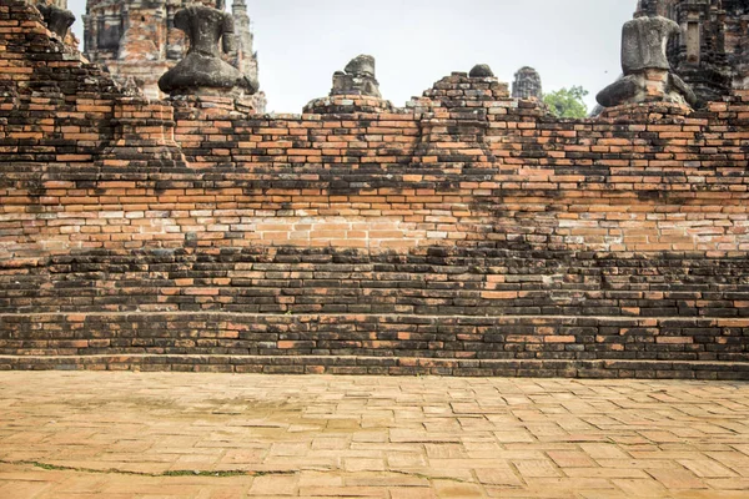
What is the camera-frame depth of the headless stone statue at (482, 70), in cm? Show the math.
Edges: (468, 74), (494, 74)
Physical size across the line of sight ≈ 25.9 cm
Size in pixels = 494 − 468 = 26 px
Focal length ≈ 720 px
Depth = focal length × physical size ÷ size in pixels = 720 × 25.9 ÷ 26 = 717.2 cm
